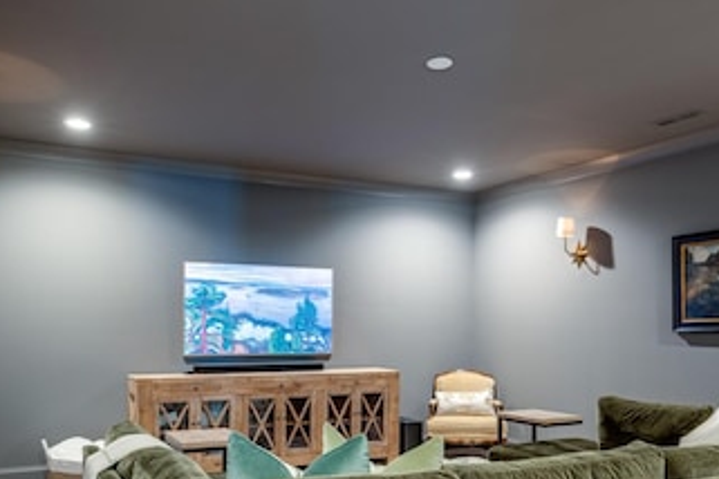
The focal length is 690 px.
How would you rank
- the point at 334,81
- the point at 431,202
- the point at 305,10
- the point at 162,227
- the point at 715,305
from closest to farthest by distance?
the point at 305,10, the point at 334,81, the point at 715,305, the point at 162,227, the point at 431,202

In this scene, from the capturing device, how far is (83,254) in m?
5.39

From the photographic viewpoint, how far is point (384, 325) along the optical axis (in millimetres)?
6683

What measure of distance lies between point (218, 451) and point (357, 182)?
3.20 meters

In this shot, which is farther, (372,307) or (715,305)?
(372,307)

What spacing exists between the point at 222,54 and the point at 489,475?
8.46 feet

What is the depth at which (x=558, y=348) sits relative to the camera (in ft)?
20.0

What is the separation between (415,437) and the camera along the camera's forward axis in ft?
21.1

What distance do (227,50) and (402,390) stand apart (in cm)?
405

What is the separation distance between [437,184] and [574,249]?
1.49 metres

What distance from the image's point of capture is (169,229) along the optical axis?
577cm

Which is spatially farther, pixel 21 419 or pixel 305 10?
pixel 21 419

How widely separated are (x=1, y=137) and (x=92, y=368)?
1855 millimetres

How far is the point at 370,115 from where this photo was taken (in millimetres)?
4675

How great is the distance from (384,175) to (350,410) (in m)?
2.17

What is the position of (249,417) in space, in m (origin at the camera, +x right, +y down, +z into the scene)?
(-0.89, 1.44, 5.37)

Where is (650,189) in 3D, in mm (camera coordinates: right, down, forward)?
(2247, -363, 5516)

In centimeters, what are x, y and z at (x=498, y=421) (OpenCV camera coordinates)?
(118, 156, 573)

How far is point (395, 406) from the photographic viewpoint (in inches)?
235

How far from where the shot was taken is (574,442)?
387cm

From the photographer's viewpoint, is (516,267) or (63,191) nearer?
(63,191)

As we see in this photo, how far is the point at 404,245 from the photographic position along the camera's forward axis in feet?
22.6

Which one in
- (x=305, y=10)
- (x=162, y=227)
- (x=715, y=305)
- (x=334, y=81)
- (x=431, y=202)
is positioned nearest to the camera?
(x=305, y=10)
